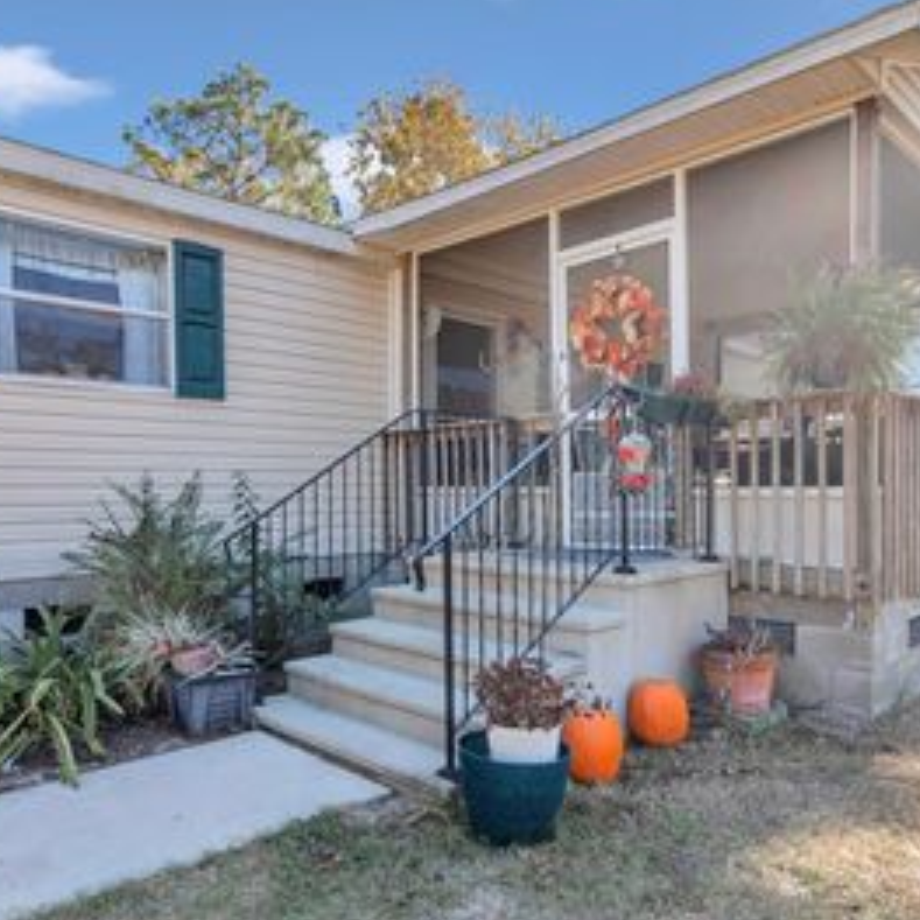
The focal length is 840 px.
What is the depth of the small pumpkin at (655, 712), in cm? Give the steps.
Edge pixels: (659, 677), (659, 747)
Real size ≈ 32.5 cm
Size in the image = 747 - 677 = 70 px
Distance from the camera = focal length · real size / size in the image = 840 · 32.5 / 70 = 390.0 cm
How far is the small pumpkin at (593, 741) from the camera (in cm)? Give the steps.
Edge pixels: (593, 706), (593, 786)
Real size ≈ 32.6 cm
Size in the image = 786 - 706 = 80 px
Distance from the camera = focal length · real size / size in the image = 840 · 32.6 / 80 = 342.3 cm
